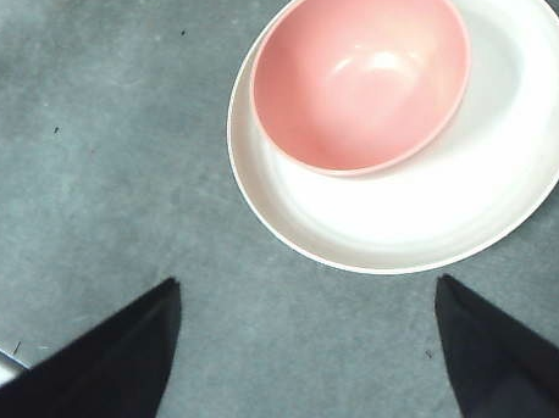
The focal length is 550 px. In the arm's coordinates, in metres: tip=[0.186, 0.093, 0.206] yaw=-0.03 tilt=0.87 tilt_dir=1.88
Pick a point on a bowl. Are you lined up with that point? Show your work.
Bowl: at (360, 73)
Spot straight below the gripper: (437, 367)
Offset right in the picture ≈ -0.031 m
Offset up in the picture ≈ 0.176 m
Picture right, in the arm's axes = (cos(yaw), sin(yaw)) = (cos(-0.03), sin(-0.03)) = (1.000, -0.030)
Picture up, in the arm's axes = (-sin(yaw), cos(yaw)) = (0.030, 1.000)
Move = offset right × picture right + offset up × picture up = -0.031 × (1.000, -0.030) + 0.176 × (0.030, 1.000) = (-0.026, 0.177) m
Target = tip + move = (0.186, 0.093) + (-0.026, 0.177) = (0.160, 0.270) m
Length of the move = √((-0.026)² + 0.177²) = 0.179 m
Lined up (within 0.02 m)? 0.179 ≥ 0.02, so no
